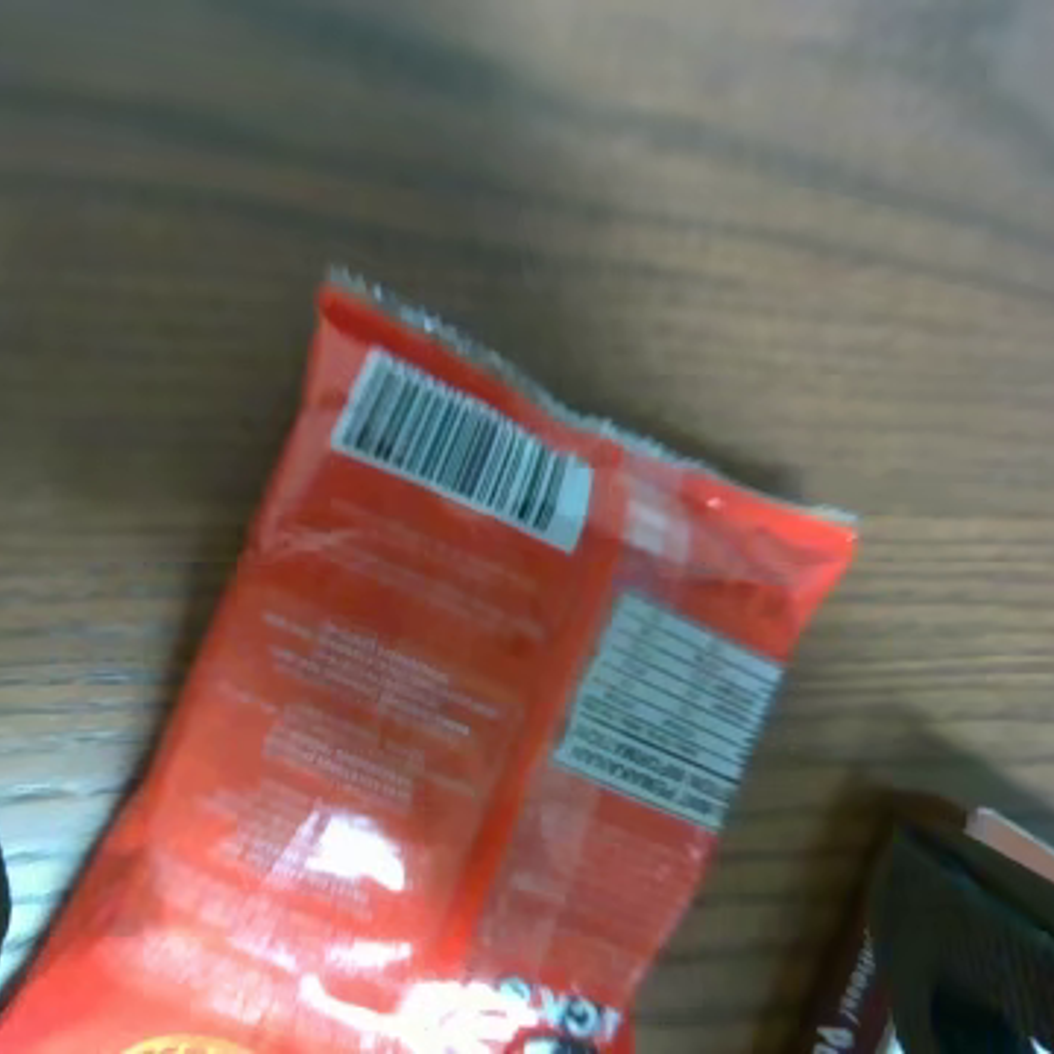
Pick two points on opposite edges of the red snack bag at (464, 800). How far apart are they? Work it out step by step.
Real size ≈ 9.3 cm
Opposite edges: (190, 676), (686, 901)
Apparent size = sqrt((686 - 190)^2 + (901 - 676)^2) = 545 px
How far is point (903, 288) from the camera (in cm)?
21.6
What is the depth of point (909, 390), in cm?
21.5
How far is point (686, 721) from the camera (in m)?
0.162
